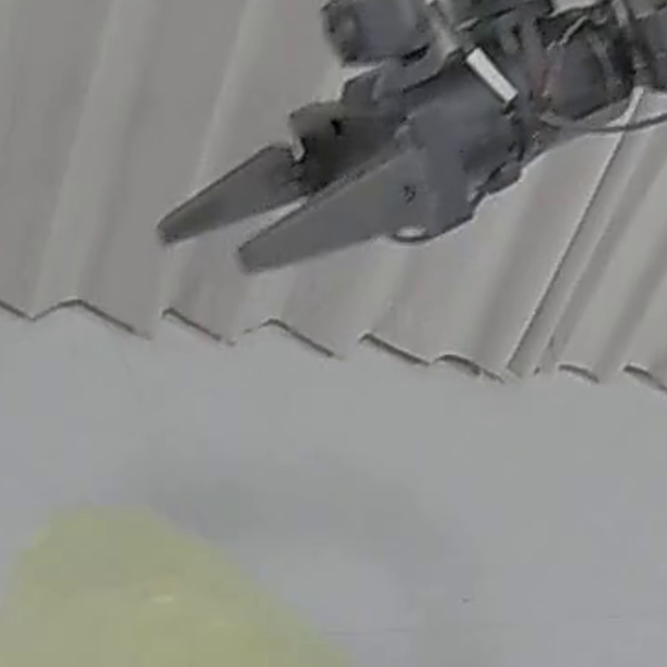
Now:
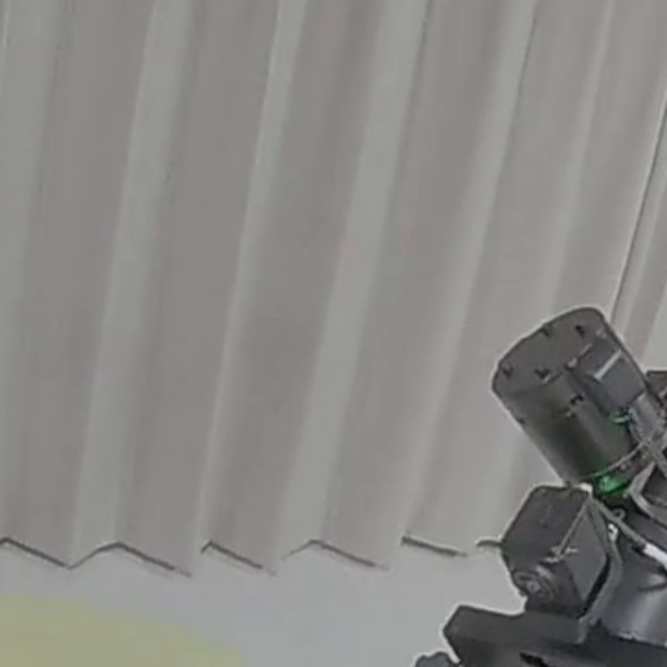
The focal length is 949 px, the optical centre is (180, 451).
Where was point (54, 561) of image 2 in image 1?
[14, 311]
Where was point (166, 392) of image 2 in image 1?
[147, 150]
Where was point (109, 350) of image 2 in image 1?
[94, 97]
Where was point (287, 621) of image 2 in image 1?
[240, 399]
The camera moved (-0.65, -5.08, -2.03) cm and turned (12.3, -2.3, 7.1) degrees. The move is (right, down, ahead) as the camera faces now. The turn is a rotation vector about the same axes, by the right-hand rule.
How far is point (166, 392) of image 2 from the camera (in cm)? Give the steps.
Match in image 1: (147, 150)
Lens distortion: too large to triangulate
Depth ≈ 152.3 cm
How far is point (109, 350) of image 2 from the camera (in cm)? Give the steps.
Match in image 1: (94, 97)
Lens distortion: too large to triangulate
Depth ≈ 145.0 cm
